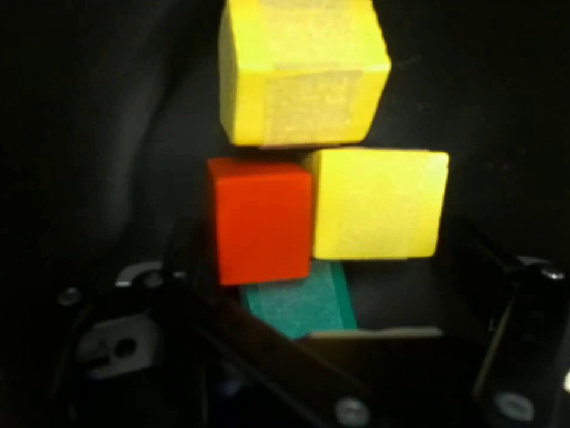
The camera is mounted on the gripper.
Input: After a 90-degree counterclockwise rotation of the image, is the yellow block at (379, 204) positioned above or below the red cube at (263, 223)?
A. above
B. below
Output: A
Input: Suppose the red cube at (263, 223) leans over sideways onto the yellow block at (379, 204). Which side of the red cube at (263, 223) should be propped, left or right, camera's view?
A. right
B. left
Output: A
